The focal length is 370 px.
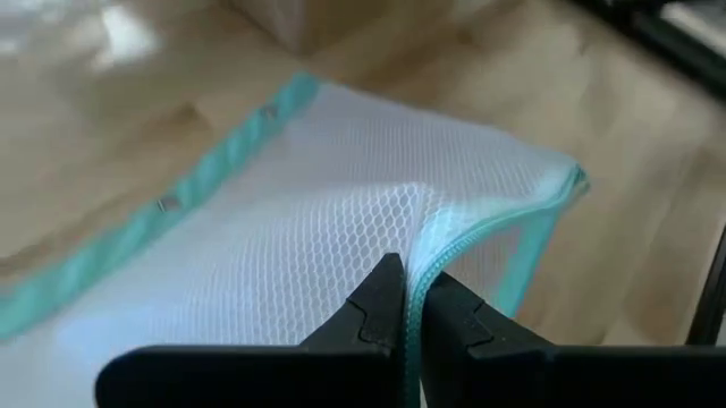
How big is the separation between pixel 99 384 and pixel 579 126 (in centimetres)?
43.9

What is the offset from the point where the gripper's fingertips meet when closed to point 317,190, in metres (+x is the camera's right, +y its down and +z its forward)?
(-0.045, -0.031, 0.155)

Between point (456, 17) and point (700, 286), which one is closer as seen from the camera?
point (700, 286)

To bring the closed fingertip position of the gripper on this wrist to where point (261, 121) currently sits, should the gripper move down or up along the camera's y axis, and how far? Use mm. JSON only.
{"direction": "up", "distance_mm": 88}

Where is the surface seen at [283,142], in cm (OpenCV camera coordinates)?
(-6.6, -5.2, 29.3)

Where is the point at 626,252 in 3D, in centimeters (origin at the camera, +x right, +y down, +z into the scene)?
(22.6, 3.9, 31.6)

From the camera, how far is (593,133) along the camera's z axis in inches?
15.06

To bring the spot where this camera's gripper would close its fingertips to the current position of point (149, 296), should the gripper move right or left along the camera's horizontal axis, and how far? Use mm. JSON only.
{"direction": "left", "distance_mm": 137}

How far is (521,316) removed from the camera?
26.6 centimetres

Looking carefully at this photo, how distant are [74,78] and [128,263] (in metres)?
0.161

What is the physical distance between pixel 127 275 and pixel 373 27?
320 mm

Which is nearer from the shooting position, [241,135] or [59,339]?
[59,339]

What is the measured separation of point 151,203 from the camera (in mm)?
246

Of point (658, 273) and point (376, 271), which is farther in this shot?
point (658, 273)

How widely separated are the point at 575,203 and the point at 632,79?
0.796 feet

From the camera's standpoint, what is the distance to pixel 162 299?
0.213 meters

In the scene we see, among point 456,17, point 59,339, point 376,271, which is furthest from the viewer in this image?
point 456,17

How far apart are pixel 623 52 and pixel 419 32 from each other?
0.288 m

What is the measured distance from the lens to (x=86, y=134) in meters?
0.259

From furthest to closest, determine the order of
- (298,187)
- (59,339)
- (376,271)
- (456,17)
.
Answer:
(456,17) > (298,187) > (59,339) > (376,271)

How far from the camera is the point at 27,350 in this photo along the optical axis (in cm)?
19.3

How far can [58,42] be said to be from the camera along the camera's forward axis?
0.289m

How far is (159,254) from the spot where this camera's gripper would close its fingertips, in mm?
186

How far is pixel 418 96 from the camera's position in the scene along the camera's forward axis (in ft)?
1.145

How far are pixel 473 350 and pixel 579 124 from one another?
1.325ft

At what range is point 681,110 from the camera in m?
0.440

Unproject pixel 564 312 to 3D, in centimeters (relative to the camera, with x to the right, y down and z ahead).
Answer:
(14.9, 7.9, 27.5)
